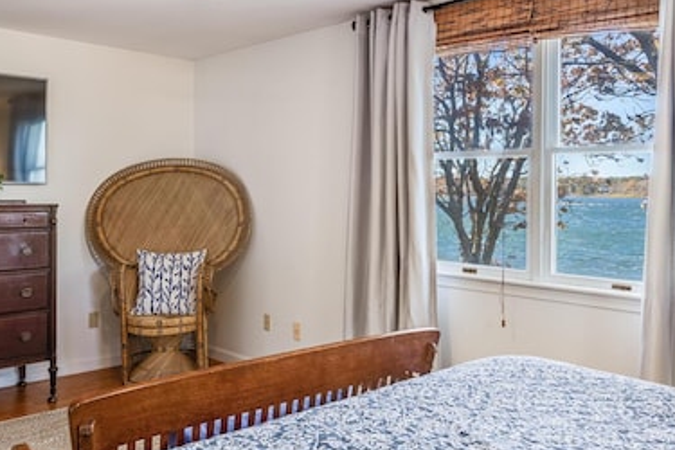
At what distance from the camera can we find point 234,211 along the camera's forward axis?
13.8ft

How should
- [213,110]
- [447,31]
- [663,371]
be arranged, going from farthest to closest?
[213,110], [447,31], [663,371]

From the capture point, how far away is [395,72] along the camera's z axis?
318 centimetres

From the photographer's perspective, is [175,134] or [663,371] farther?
[175,134]

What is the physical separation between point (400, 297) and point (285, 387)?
1.65 m

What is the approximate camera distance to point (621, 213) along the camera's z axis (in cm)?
273

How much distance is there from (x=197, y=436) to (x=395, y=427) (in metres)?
0.48

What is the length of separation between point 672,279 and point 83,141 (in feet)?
11.6

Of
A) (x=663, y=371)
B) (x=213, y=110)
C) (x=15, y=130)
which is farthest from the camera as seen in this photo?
(x=213, y=110)

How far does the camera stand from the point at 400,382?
177 cm

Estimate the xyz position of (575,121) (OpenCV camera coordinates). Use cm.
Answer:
(109, -48, 286)

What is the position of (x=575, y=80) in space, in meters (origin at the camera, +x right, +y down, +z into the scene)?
(1.09, -0.67, 2.85)

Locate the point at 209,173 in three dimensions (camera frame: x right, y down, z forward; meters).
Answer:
(-0.93, -0.37, 4.30)

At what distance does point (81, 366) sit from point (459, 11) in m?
3.31

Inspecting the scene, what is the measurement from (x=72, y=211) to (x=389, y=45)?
2.42 meters

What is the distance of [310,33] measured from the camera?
3.80 meters

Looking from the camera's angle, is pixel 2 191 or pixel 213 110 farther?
pixel 213 110

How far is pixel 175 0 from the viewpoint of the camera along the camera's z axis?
3.10 m

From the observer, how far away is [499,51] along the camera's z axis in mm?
3079

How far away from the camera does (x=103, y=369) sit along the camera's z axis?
13.7 ft

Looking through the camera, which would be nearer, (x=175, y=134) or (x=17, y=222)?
(x=17, y=222)

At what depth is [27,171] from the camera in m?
3.75

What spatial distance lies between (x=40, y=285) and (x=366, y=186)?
6.44 feet
